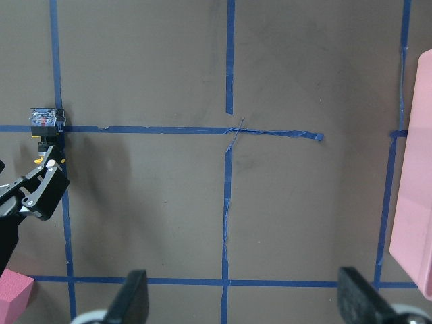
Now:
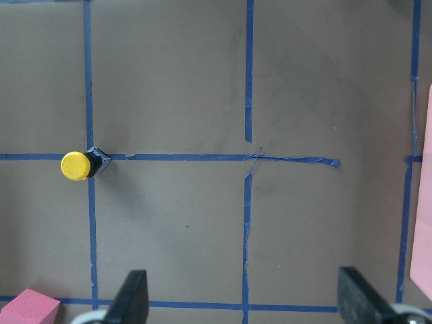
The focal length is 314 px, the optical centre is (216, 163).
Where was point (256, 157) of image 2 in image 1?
[237, 130]
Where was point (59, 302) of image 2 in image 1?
[32, 279]
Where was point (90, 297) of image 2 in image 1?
[65, 274]
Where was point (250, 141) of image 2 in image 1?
[230, 113]
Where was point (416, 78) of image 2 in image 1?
[405, 48]
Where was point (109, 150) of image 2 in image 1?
[81, 122]
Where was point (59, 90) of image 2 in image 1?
[23, 55]
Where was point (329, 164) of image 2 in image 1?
[313, 138]
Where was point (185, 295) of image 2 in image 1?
[164, 272]
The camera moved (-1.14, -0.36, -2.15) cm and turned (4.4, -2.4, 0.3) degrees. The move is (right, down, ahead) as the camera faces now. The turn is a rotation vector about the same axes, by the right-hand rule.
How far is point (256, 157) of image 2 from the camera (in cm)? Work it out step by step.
Match in image 1: (237, 130)
Lens distortion: small
Corrected for the turn = (237, 130) rotated by (-4.4, 2.4, -0.3) degrees = (250, 154)
Parallax in x = 250 - 256 = -6 px, too small to triangulate
Depth ≈ 46.9 cm
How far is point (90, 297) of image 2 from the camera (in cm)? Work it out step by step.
Match in image 1: (65, 274)
Lens distortion: small
Corrected for the turn = (65, 274) rotated by (-4.4, 2.4, -0.3) degrees = (77, 300)
Parallax in x = 77 - 90 = -13 px
Pixels from centre = 77 - 216 = -139 px
Depth = (focal length × move right - pixels from centre × move ahead) / parallax = (314 × (-1.14) - (-139) × (-2.15)) / (-13) = (-357.96 - 298.85) / (-13) = -656.81 / (-13) = 50.5 cm
